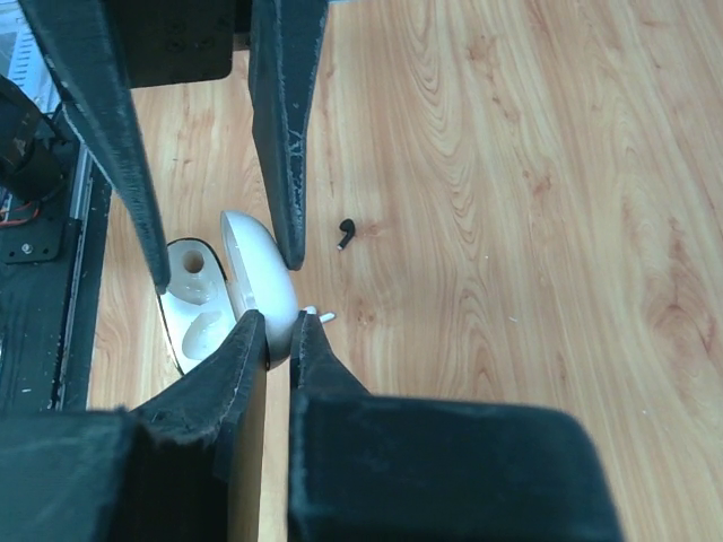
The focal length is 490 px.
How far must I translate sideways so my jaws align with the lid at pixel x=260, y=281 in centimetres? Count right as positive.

-0.4

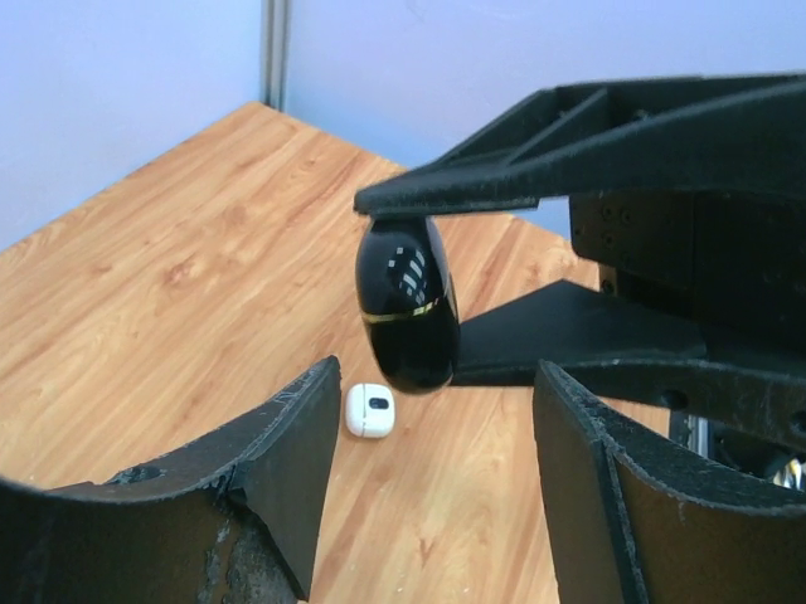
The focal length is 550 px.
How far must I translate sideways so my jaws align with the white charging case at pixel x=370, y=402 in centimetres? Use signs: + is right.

-6.5

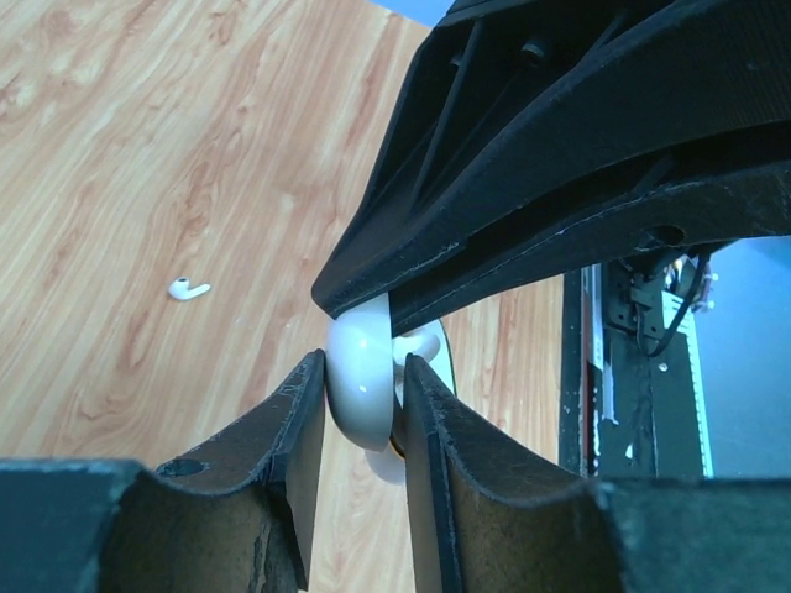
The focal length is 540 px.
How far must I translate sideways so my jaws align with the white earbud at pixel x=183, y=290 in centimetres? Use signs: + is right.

-14.9

